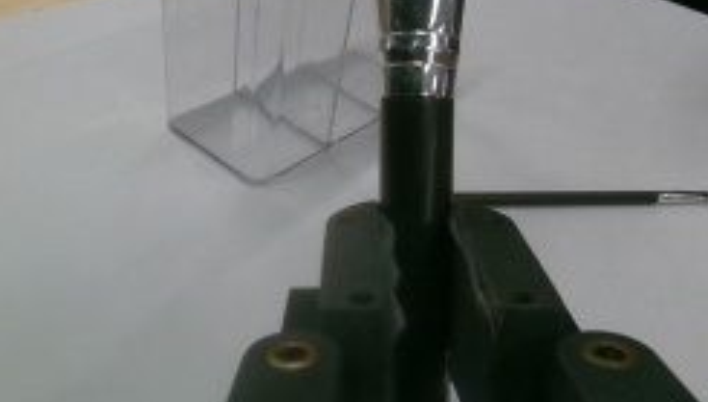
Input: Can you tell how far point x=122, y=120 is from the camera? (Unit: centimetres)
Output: About 26.7 cm.
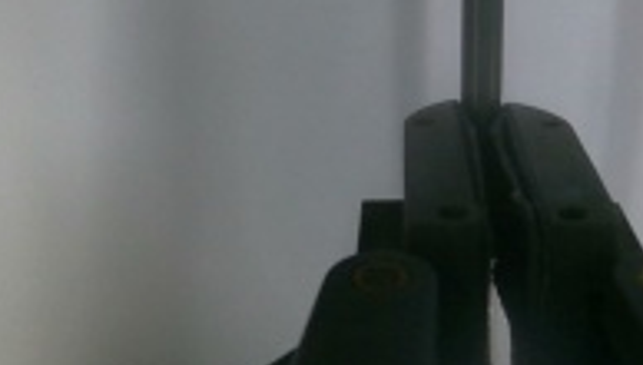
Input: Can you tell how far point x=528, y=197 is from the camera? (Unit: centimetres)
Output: About 8.0 cm.
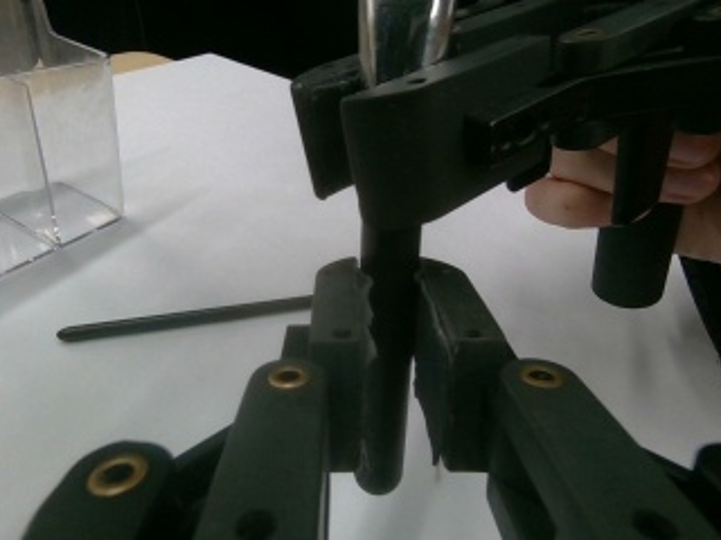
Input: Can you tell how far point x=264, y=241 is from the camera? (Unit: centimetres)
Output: About 27.1 cm.
